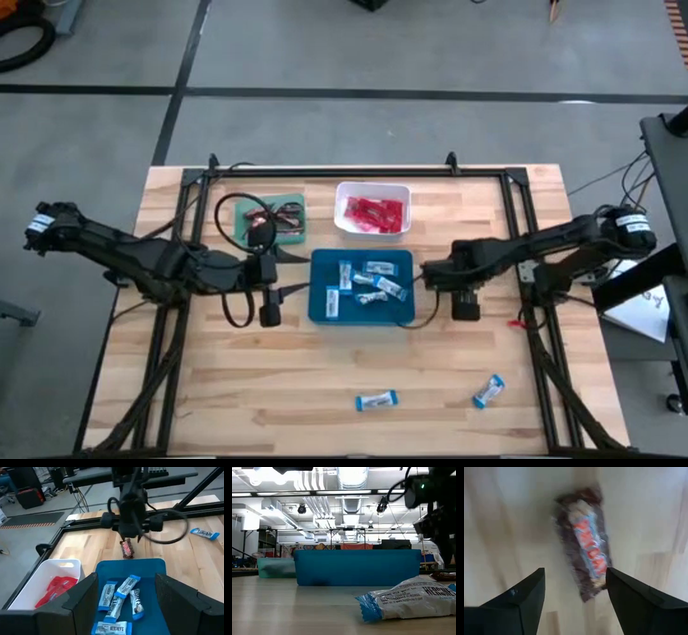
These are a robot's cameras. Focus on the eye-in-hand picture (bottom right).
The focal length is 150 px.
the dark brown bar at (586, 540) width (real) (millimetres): 41
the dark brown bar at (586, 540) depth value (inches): 4.9
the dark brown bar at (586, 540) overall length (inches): 4.0
